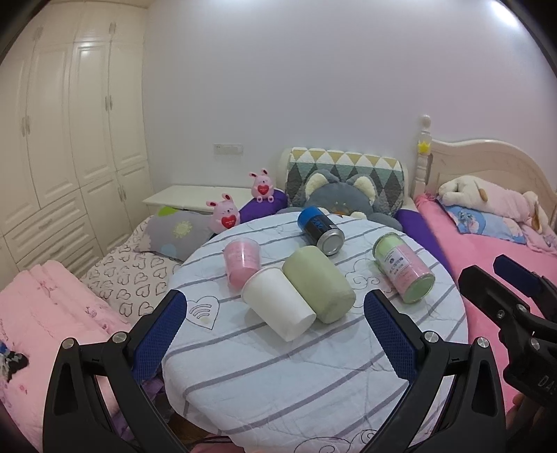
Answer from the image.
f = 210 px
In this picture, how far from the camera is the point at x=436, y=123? Estimated at 872 millimetres.
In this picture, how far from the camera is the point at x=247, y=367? Estimated at 219 millimetres.
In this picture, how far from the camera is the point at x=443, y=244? Estimated at 690 millimetres.
